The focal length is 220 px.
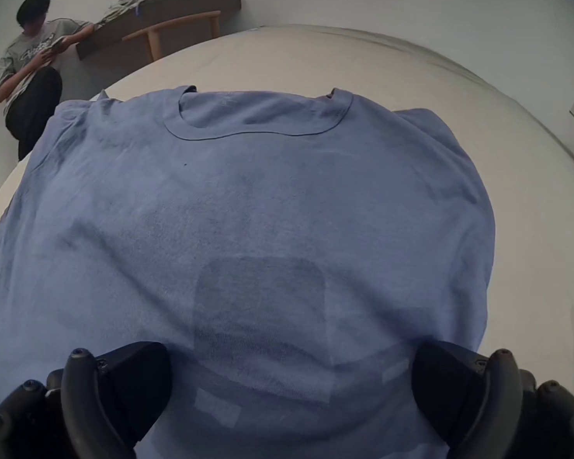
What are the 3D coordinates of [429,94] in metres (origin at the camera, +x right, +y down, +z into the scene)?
(0.223, -0.218, 0.260)

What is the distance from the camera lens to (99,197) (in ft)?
0.540

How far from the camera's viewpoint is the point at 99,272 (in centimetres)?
13.4

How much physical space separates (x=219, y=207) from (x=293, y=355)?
11.2 cm

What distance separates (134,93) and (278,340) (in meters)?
0.395

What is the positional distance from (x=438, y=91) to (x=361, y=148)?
0.276 meters

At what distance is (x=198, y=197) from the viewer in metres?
0.161

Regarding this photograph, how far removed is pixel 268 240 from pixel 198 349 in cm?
8.4

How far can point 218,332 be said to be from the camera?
11.7cm

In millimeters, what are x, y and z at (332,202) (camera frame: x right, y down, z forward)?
(34, -20, 163)

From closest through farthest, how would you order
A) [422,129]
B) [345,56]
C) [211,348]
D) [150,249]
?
[211,348] → [150,249] → [422,129] → [345,56]

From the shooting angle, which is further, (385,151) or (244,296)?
(385,151)

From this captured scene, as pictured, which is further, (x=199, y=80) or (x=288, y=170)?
(x=199, y=80)

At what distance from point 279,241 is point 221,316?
0.061 meters

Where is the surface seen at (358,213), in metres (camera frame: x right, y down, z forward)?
(0.054, -0.013, 0.160)

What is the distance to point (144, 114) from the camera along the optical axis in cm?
22.6

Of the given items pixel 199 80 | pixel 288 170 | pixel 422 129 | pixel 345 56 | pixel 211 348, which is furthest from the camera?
pixel 345 56

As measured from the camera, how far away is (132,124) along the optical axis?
0.218 meters

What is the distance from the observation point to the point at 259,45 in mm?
398

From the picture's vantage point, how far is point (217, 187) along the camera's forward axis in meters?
0.165

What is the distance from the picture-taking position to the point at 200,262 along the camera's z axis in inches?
5.48

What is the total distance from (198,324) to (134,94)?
0.356 meters

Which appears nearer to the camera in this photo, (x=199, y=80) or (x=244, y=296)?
(x=244, y=296)
